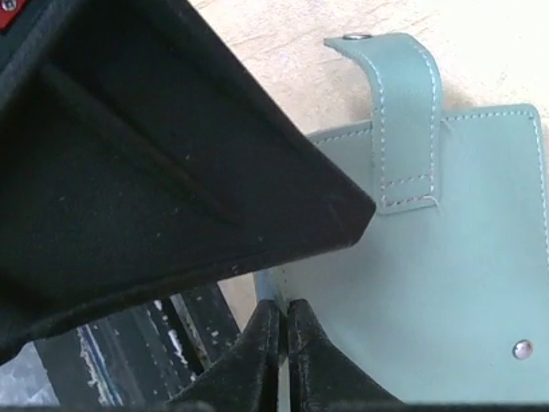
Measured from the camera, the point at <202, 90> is 11 cm away.
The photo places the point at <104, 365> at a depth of 30 cm.
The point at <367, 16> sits 21 cm from the camera.
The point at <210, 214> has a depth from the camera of 11 cm.
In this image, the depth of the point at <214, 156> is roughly 11 cm.
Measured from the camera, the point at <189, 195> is 10 cm away.
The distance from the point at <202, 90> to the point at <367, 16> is 13 cm.
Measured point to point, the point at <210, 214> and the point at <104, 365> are 23 cm apart.
